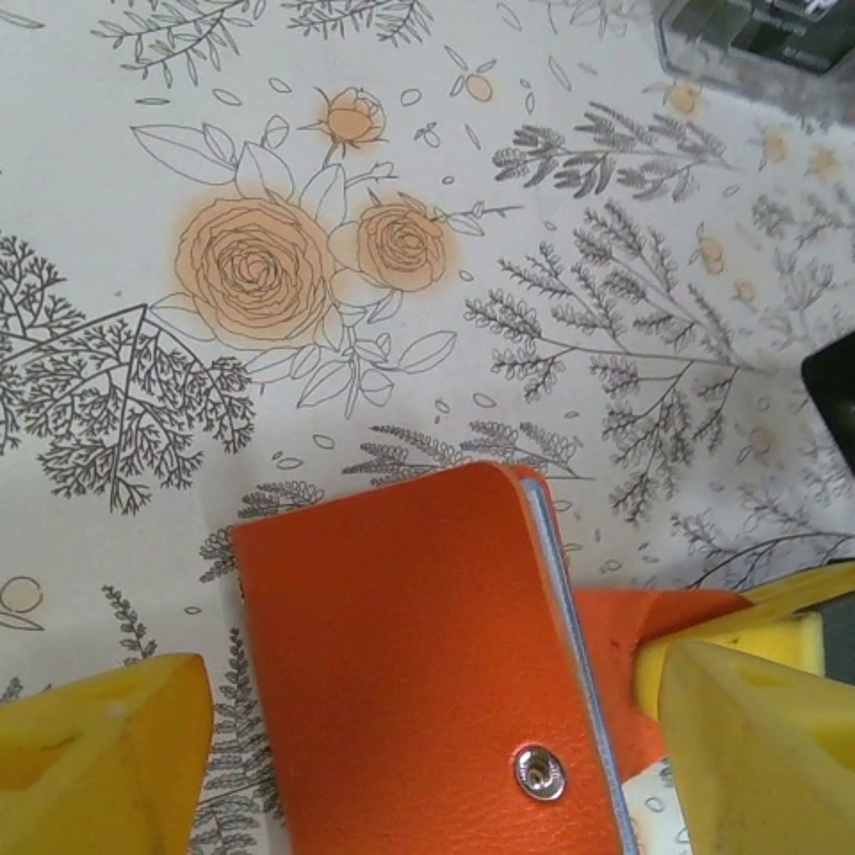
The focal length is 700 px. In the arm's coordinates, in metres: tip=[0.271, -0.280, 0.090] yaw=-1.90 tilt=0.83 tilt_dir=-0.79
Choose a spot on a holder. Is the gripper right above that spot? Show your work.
Holder: pixel (417, 659)
Spot straight below the gripper: (351, 669)
Gap right in the image: about 0.008 m
Gap up in the image: about 0.002 m
Image right, in the arm's axes = (cos(yaw), sin(yaw)) = (cos(-1.90), sin(-1.90)) = (-0.323, -0.946)
Image up, in the arm's axes = (-sin(yaw), cos(yaw)) = (0.946, -0.323)
Move = gap right * image right + gap up * image up = 0.008 * (-0.323, -0.946) + 0.002 * (0.946, -0.323) = (-0.001, -0.008) m
Target = tip + move = (0.271, -0.280) + (-0.001, -0.008) = (0.270, -0.288) m
Distance to move = sqrt((-0.001)^2 + (-0.008)^2) = 0.008 m
Lined up (within 0.02 m)? 0.008 < 0.02, so yes
